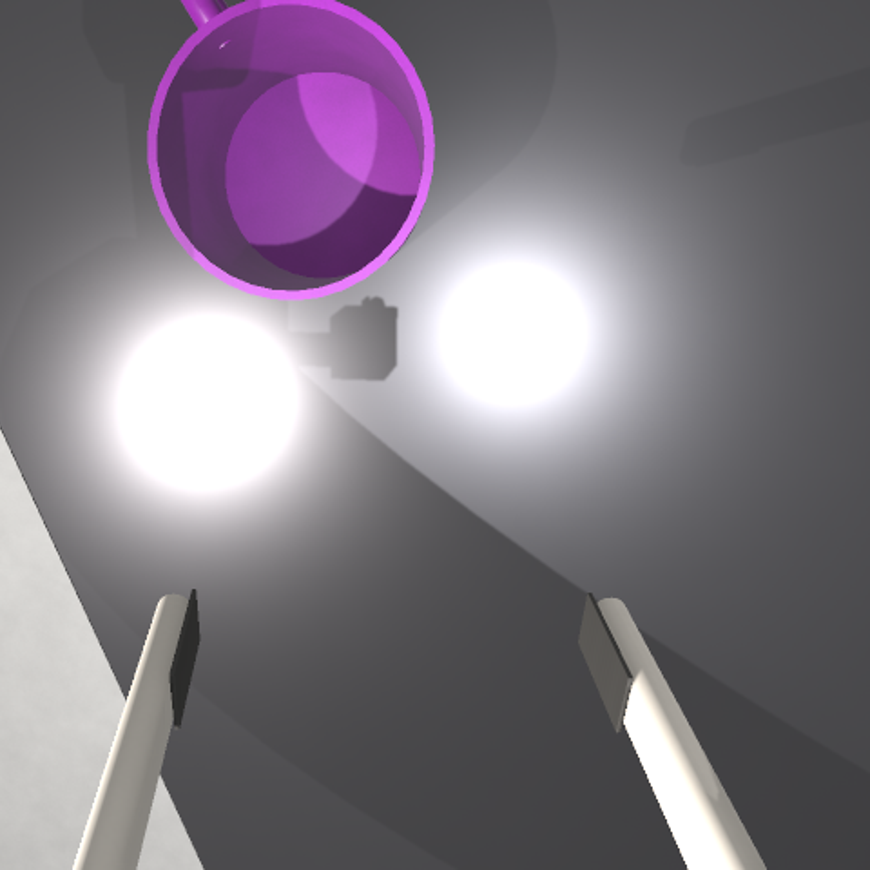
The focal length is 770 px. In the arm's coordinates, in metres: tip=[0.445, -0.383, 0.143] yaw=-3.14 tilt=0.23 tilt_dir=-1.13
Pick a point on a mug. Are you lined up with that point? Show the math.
Mug: at (290, 145)
Where the gripper would land: (402, 373)
Offset right in the image ~ -0.051 m
Offset up in the image ~ 0.096 m
Image right, in the arm's axes = (cos(yaw), sin(yaw)) = (cos(-3.14), sin(-3.14)) = (-1.000, -0.002)
Image up, in the arm's axes = (-sin(yaw), cos(yaw)) = (0.002, -1.000)
Move = offset right * image right + offset up * image up = -0.051 * (-1.000, -0.002) + 0.096 * (0.002, -1.000) = (0.051, -0.096) m
Goal = tip + move = (0.445, -0.383) + (0.051, -0.096) = (0.496, -0.479) m
Distance to move = sqrt(0.051**2 + (-0.096)**2) = 0.109 m
Lined up (within 0.02 m)? 0.109 >= 0.02, so no
